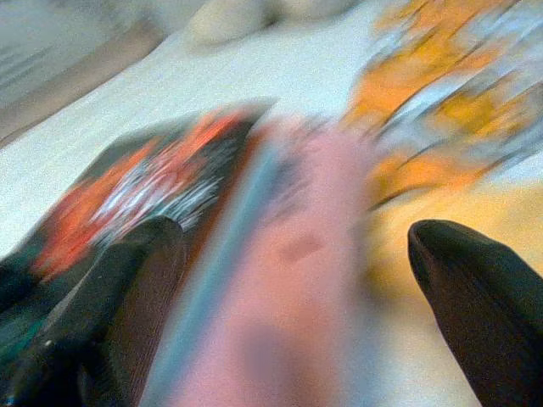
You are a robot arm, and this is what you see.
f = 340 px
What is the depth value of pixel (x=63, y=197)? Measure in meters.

around 0.229 m

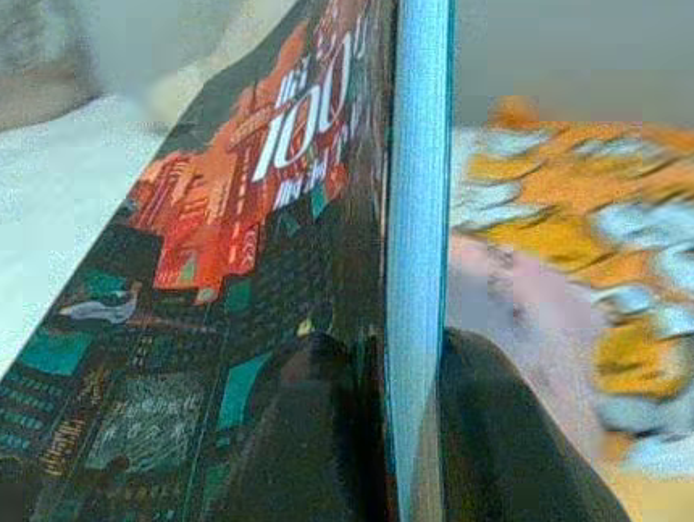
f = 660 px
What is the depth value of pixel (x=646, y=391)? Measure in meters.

around 0.414 m

